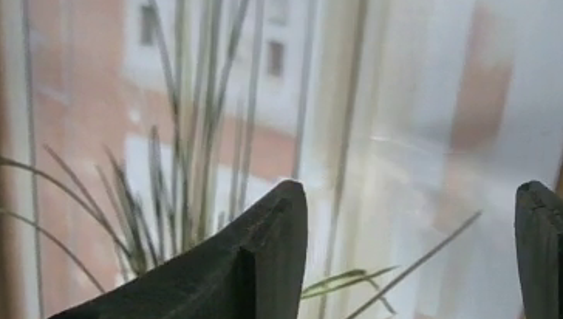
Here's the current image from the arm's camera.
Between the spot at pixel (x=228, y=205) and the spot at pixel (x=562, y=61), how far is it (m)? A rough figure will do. Somewhere around 0.11 m.
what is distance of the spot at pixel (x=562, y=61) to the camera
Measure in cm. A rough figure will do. The spot at pixel (x=562, y=61) sits about 15 cm away.
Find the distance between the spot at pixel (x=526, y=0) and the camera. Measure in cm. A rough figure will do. I'd say 14 cm.
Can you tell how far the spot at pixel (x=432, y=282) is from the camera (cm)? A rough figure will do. I'd estimate 18 cm.
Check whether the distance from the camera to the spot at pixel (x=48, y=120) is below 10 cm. No.
